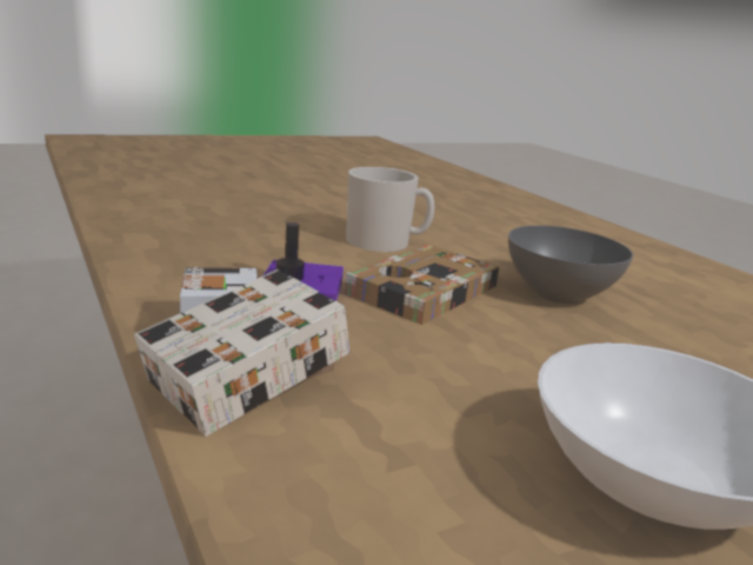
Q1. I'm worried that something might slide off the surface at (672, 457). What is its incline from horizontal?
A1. About 1 deg.

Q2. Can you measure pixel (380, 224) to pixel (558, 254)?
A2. About 23 cm.

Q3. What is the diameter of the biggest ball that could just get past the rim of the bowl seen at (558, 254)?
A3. About 14 cm.

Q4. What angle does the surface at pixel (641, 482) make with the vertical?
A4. About 19 deg.

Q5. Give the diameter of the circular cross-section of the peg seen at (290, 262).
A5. About 3 cm.

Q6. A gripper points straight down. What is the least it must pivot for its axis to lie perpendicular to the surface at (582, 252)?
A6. About 63 deg.

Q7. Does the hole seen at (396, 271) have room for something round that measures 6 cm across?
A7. No.

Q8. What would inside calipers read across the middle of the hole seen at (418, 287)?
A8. About 3 cm.

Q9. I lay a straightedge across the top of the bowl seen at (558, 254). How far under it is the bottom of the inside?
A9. About 6 cm.

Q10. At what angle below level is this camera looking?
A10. About 21 deg.

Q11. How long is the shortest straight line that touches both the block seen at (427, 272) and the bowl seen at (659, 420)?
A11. About 18 cm.

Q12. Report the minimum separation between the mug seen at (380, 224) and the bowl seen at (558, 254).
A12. About 13 cm.

